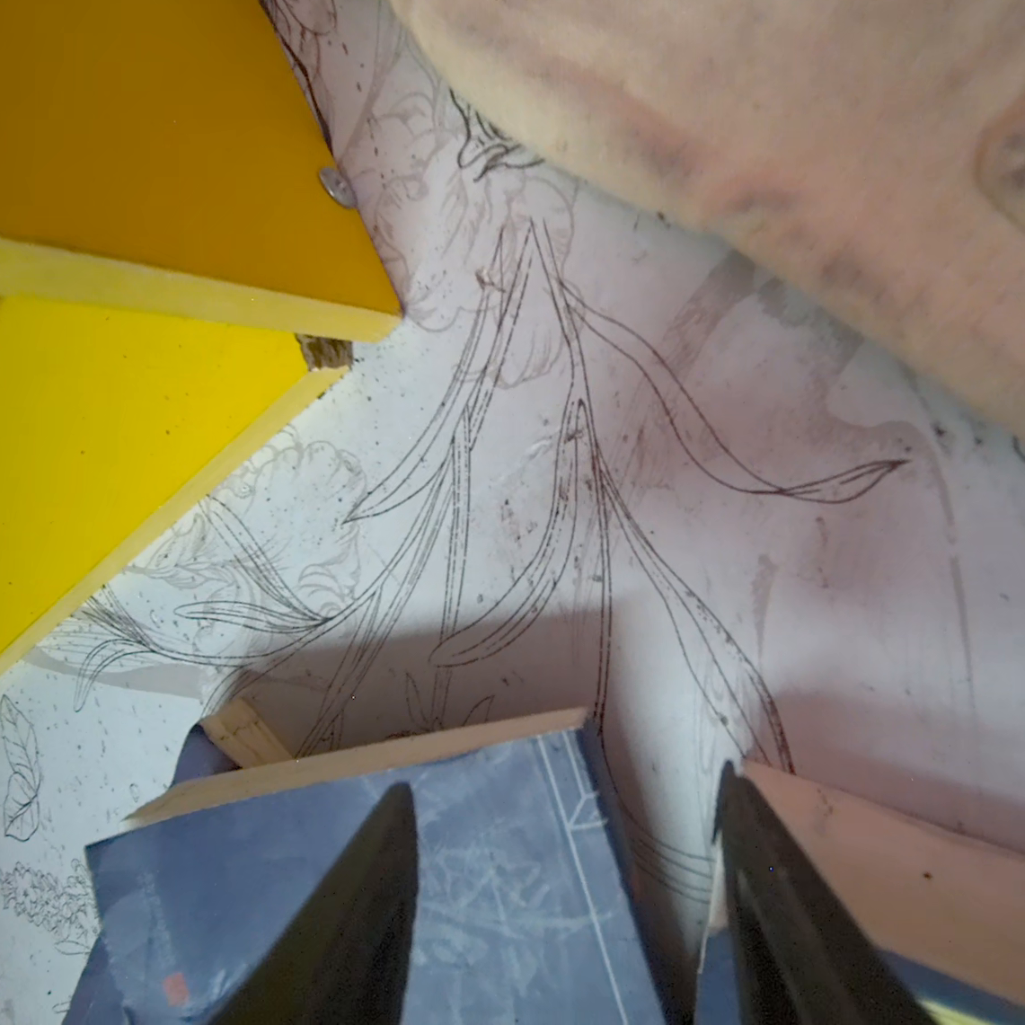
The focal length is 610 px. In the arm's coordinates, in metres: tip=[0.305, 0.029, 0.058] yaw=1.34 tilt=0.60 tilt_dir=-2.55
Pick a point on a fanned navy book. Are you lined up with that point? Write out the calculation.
Fanned navy book: at (207, 877)
Where the gripper would land, going straight down: (655, 691)
Gap right in the image ≈ -0.100 m
Gap up in the image ≈ -0.046 m
Image right, in the arm's axes = (cos(yaw), sin(yaw)) = (cos(1.34), sin(1.34)) = (0.229, 0.973)
Image up, in the arm's axes = (-sin(yaw), cos(yaw)) = (-0.973, 0.229)
Move = gap right × image right + gap up × image up = -0.100 × (0.229, 0.973) + (-0.046) × (-0.973, 0.229) = (0.022, -0.108) m
New position = tip + move = (0.305, 0.029) + (0.022, -0.108) = (0.327, -0.079) m
Length of the move = √(0.022² + (-0.108)²) = 0.110 m
Lined up (within 0.02 m)? 0.110 ≥ 0.02, so no
